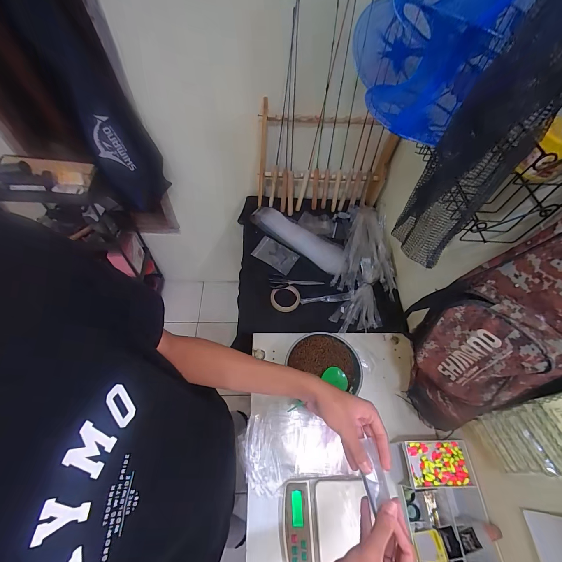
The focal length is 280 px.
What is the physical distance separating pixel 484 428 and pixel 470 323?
0.24 m

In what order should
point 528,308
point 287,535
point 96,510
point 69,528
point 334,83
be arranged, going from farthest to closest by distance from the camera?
point 334,83
point 287,535
point 528,308
point 96,510
point 69,528

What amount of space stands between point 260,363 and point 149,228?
3.682 feet

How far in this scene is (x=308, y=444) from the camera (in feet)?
2.18

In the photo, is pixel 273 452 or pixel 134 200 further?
pixel 134 200

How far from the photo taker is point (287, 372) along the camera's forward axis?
1.430ft

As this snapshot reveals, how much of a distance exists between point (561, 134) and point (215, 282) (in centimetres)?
146.3

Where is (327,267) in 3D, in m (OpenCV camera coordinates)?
(0.162, -0.047, 0.967)

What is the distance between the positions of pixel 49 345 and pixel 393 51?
2.715 ft

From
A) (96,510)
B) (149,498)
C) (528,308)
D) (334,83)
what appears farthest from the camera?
(334,83)

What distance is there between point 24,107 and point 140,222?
522mm

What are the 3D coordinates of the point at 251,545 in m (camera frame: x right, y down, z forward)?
(-0.064, 0.564, 0.589)

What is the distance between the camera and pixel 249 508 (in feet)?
2.05

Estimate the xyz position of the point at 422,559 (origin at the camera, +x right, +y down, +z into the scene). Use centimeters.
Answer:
(29.1, 57.4, 57.0)

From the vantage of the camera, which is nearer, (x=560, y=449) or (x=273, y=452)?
(x=560, y=449)

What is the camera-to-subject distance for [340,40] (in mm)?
806

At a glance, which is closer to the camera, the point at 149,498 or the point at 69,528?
the point at 69,528

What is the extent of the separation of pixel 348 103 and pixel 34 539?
109.3 cm

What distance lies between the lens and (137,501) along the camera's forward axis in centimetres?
26.8

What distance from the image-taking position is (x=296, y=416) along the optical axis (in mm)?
707

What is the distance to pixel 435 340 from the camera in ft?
1.60

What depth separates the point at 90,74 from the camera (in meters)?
0.75

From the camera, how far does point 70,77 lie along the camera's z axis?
0.75 meters
